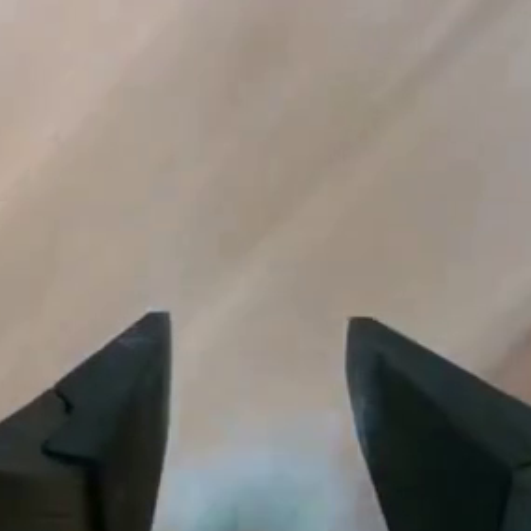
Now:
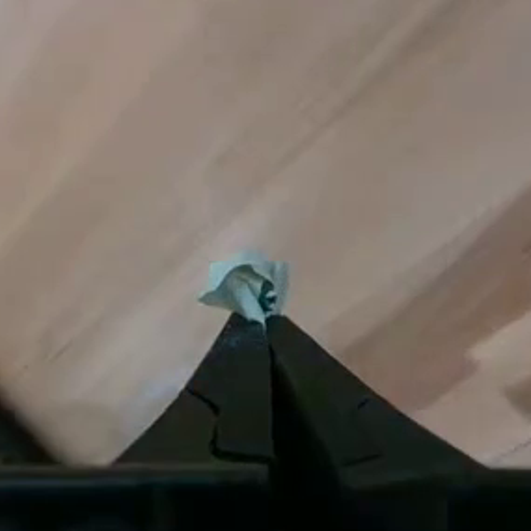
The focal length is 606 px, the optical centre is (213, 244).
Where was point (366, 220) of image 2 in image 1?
[417, 265]
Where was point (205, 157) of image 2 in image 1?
[193, 185]
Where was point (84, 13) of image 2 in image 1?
[35, 2]
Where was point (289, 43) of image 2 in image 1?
[307, 28]
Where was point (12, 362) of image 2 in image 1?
out of view
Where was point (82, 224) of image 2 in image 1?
[19, 286]
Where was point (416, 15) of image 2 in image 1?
out of view
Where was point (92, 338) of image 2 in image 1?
hidden
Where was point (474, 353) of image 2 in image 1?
out of view
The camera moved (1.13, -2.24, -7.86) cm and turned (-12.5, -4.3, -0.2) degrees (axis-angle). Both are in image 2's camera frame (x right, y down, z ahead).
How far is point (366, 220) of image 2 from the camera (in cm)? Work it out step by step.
Match in image 1: (417, 265)
Lens distortion: small
Without the rotation = (417, 265) rotated by (12.5, 4.3, 0.2) degrees = (473, 131)
Parallax in x = 473 − 366 = 107 px
Pixels from centre = 473 − 213 = 260 px
Depth = (focal length × move right − pixels from centre × move ahead) / parallax = (606 × 1.13 − 260 × (-7.86)) / 107 = (684.78 − (-2043.6)) / 107 = 2728.38 / 107 = 25.5 cm
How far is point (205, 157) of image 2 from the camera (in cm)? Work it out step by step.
Match in image 1: (193, 185)
Lens distortion: small
Without the rotation = (193, 185) rotated by (12.5, 4.3, 0.2) degrees = (239, 46)
Parallax in y = 46 − 157 = -111 px
Pixels from centre = 46 − 244 = -198 px
Depth = (focal length × move down − pixels from centre × move ahead) / parallax = (606 × (-2.24) − (-198) × (-7.86)) / (-111) = (-1357.44 − 1556.28) / (-111) = -2913.72 / (-111) = 26.2 cm
